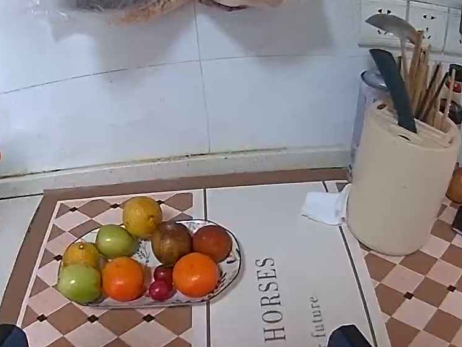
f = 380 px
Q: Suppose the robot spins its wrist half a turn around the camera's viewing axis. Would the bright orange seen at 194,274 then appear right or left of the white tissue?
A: Right.
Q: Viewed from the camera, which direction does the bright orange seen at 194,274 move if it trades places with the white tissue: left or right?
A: Right.
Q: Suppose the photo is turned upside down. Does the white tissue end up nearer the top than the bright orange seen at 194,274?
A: No.
